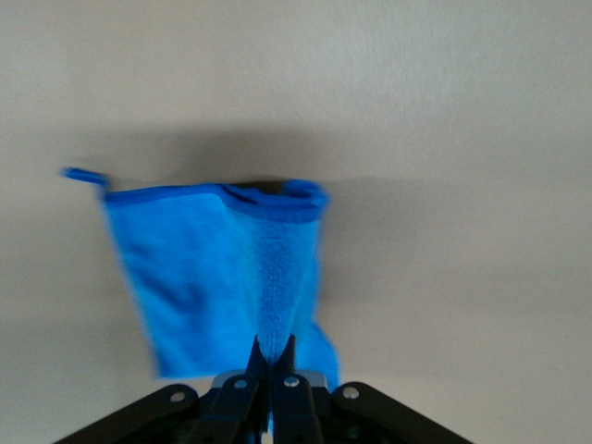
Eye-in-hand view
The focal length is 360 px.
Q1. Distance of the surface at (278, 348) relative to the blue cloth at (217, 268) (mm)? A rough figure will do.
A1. 105

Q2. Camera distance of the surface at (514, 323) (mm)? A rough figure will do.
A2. 257

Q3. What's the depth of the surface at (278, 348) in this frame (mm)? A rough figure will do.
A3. 142

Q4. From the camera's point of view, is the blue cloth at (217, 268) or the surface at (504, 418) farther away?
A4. surface at (504, 418)

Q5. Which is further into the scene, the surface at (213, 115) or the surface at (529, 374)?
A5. surface at (529, 374)

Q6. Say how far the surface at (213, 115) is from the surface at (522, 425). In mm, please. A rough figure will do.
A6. 332

